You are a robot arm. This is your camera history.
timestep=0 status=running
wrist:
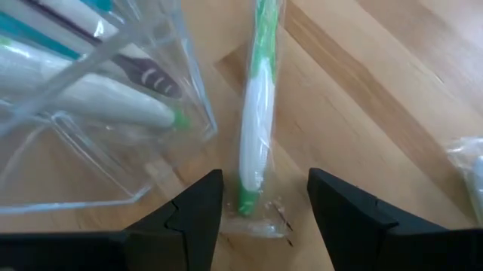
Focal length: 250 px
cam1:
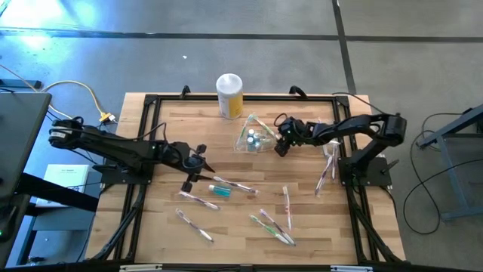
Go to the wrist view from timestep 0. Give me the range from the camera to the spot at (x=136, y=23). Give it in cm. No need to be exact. 12
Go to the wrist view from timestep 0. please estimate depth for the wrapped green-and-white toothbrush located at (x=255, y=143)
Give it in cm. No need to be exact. 10
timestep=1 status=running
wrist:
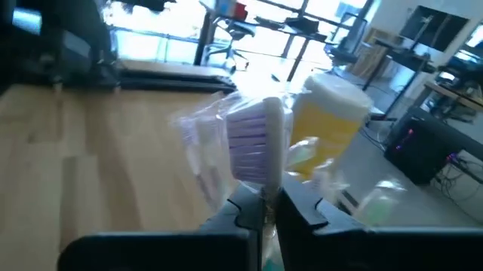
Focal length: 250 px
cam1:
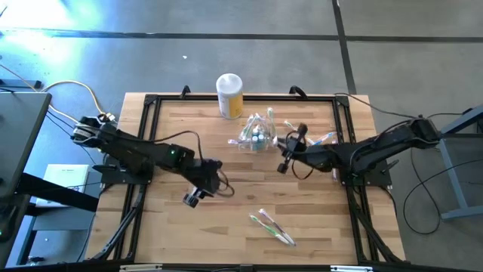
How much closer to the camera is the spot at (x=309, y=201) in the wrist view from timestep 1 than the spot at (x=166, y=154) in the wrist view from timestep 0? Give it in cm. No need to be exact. 3
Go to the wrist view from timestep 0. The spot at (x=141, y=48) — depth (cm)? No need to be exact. 12
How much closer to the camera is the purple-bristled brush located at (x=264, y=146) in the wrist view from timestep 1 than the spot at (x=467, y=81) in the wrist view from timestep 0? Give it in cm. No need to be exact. 3
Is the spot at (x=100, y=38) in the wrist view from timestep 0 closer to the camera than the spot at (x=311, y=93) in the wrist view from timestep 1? yes
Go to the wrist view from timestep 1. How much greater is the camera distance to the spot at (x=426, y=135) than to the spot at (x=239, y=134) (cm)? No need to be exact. 227
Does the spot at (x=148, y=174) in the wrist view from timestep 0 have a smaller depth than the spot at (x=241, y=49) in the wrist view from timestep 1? yes
